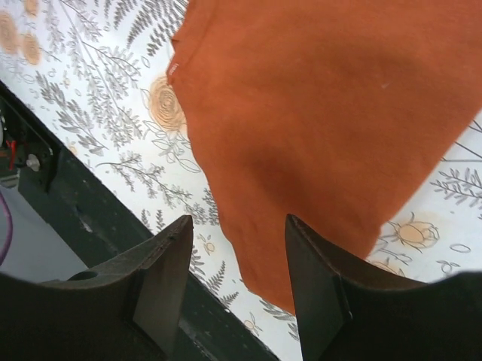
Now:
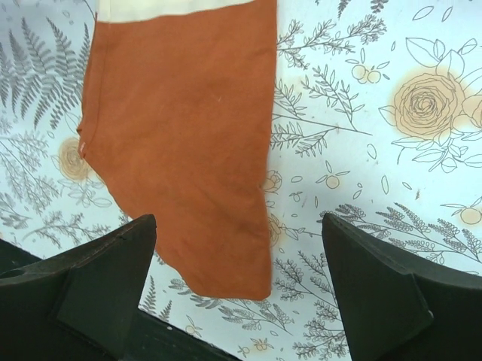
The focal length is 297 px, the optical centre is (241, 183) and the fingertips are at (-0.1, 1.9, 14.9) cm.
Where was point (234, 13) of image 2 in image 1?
out of view
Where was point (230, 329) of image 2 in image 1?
[291, 344]
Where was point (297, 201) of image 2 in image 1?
[446, 272]
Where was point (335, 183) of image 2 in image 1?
out of view
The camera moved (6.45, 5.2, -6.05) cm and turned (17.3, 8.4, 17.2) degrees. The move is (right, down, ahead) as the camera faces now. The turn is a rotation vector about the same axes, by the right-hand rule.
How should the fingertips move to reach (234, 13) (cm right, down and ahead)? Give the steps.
Match in image 1: out of view, so can't triangulate
Depth ≈ 21.1 cm
Right of the camera ≈ -0.5 cm
Down from the camera ≈ -12.3 cm
Offset = (right, down, depth) - fingertips = (-0.5, -12.3, 21.1) - (-0.1, 1.9, 14.9) = (-0.4, -14.2, 6.2) cm
Between the fingers? no
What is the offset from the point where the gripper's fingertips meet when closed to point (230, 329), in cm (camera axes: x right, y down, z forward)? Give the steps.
Match in image 1: (291, 344)
Lens distortion: small
Corrected for the turn = (291, 344) rotated by (-17.3, -8.4, -17.2) degrees = (324, 456)
Disparity in y = 456 - 329 = 127 px
Pixels from centre = 456 - 183 = 273 px
Depth = (focal length × move down - pixels from centre × move ahead) / disparity = (297 × 5.2 - 273 × (-6.05)) / 127 = (1544.4 - (-1651.65)) / 127 = 3196.05 / 127 = 25.2 cm
Right of the camera = (x - centre x) × depth / focal length = (230 - 241) × 25.2 / 297 = -0.9 cm
Down from the camera = (y - centre y) × depth / focal length = (329 - 183) × 25.2 / 297 = 12.4 cm
Offset = (right, down, depth) - fingertips = (-0.9, 12.4, 25.2) - (-0.1, 1.9, 14.9) = (-0.8, 10.5, 10.3) cm
Between the fingers? no
